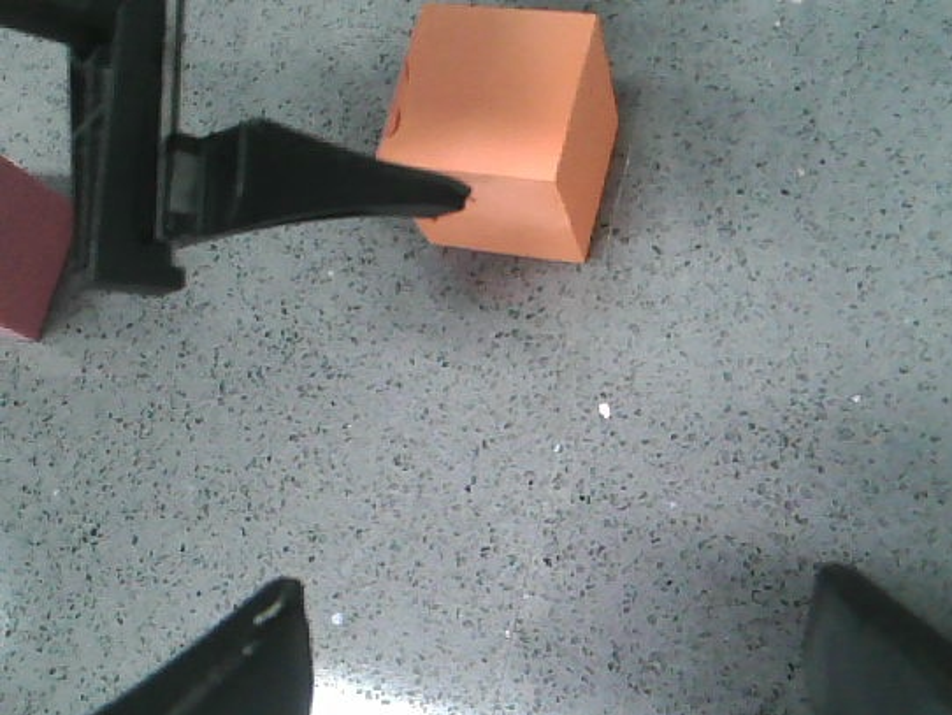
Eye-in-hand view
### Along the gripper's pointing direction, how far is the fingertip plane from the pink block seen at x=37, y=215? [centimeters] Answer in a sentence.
The fingertips would come level with the pink block seen at x=37, y=215 after a forward move of 25cm.

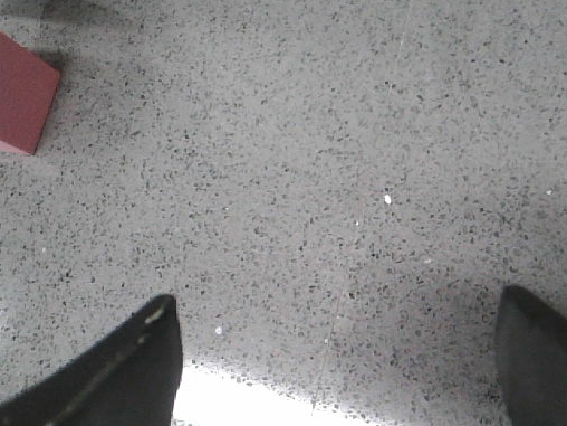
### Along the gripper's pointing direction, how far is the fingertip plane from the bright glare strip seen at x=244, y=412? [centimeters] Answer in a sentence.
The fingertips would come level with the bright glare strip seen at x=244, y=412 after a forward move of 13cm.

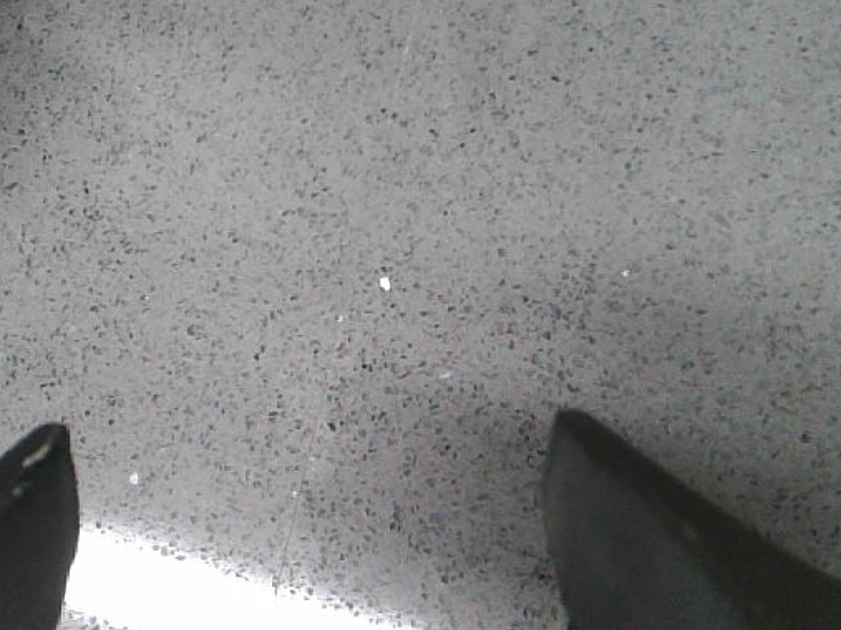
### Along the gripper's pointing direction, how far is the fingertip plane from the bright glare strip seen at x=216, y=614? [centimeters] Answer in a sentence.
The fingertips would come level with the bright glare strip seen at x=216, y=614 after a forward move of 12cm.

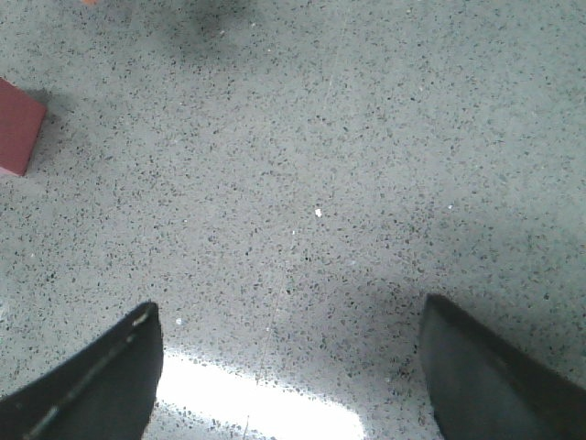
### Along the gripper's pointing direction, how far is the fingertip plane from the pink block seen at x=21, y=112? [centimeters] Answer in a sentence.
The fingertips would come level with the pink block seen at x=21, y=112 after a forward move of 25cm.

